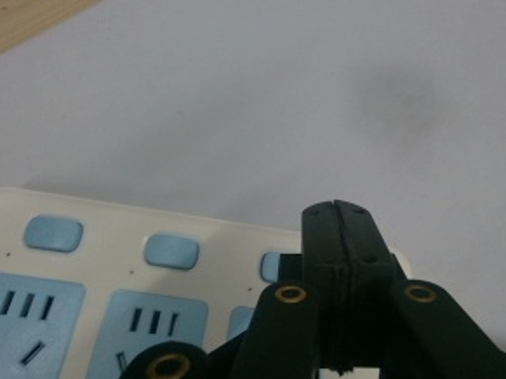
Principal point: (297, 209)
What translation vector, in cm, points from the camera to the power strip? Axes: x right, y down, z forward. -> (-7.5, 2.5, 13.0)
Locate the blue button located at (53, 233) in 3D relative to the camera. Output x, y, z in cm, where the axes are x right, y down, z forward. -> (-8.7, 0.9, 13.3)
